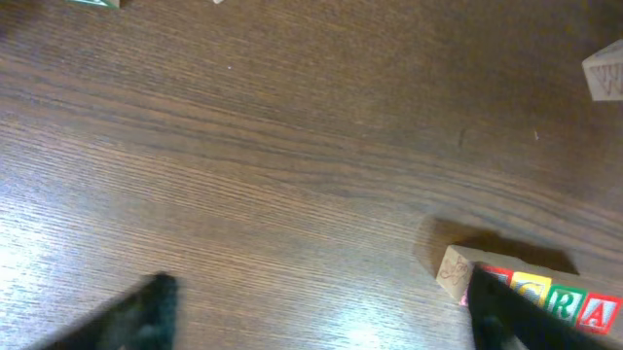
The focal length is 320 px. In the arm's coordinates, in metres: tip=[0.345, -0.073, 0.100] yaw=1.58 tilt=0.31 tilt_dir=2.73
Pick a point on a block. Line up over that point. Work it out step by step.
Block: at (602, 66)
Where the gripper would land: (288, 197)
Error right in the image ~ 0.202 m
Error up in the image ~ 0.086 m
Image right, in the arm's axes = (cos(yaw), sin(yaw)) = (cos(1.58), sin(1.58)) = (-0.009, 1.000)
Image up, in the arm's axes = (-sin(yaw), cos(yaw)) = (-1.000, -0.009)
Move = error right * image right + error up * image up = 0.202 * (-0.009, 1.000) + 0.086 * (-1.000, -0.009) = (-0.088, 0.201) m
New position = tip + move = (0.345, -0.073) + (-0.088, 0.201) = (0.257, 0.128) m
Length of the move = sqrt((-0.088)**2 + 0.201**2) = 0.219 m
Already lined up (within 0.02 m)? 0.219 >= 0.02, so no
